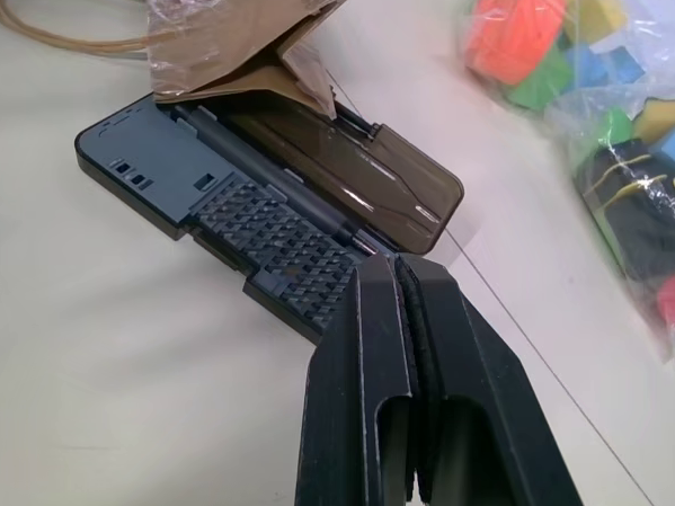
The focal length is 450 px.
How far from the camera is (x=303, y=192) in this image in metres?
0.272

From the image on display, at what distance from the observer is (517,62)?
16.73 inches

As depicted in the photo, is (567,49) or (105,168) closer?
(105,168)

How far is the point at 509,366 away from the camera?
0.065 meters

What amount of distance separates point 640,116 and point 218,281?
15.12 inches

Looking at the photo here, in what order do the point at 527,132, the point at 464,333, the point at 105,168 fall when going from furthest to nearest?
1. the point at 527,132
2. the point at 105,168
3. the point at 464,333

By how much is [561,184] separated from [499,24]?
0.540 feet

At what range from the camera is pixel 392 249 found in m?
0.282

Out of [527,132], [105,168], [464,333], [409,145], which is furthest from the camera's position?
[527,132]

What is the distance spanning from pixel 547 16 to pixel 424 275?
44.4 cm

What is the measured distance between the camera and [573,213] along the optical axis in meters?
0.427

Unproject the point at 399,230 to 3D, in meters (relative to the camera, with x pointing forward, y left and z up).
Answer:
(0.291, -0.040, 0.015)

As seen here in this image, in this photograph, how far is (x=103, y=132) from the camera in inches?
9.70

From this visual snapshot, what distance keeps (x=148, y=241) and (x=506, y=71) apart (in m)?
0.371

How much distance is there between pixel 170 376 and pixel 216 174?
0.117 meters

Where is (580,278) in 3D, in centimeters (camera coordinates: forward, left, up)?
(38.1, -20.7, -2.2)

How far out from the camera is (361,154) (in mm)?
310

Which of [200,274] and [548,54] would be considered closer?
[200,274]

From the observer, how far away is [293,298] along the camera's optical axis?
0.236 m

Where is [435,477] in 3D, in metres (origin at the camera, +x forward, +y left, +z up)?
(0.065, -0.014, -0.032)

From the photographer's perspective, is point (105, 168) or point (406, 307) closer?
point (406, 307)

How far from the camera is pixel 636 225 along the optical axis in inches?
14.24

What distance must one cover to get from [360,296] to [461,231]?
0.294 meters
